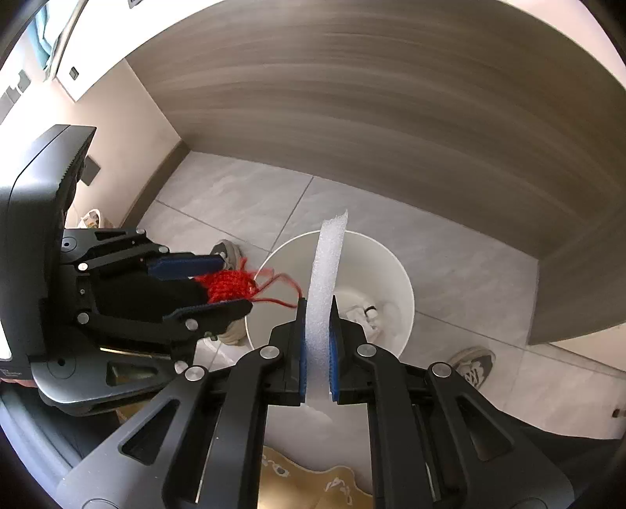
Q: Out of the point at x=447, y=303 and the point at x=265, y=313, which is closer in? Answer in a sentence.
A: The point at x=265, y=313 is the nearer one.
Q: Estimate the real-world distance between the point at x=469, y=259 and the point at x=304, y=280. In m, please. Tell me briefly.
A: Approximately 0.449 m.
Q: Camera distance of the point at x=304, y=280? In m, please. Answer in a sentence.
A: It's 0.472 m away.
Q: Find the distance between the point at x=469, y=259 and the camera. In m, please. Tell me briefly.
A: Around 0.557 m.
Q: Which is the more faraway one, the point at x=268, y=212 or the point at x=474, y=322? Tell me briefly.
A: Probably the point at x=268, y=212.
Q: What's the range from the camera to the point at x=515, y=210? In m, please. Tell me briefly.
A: Looks like 0.427 m.
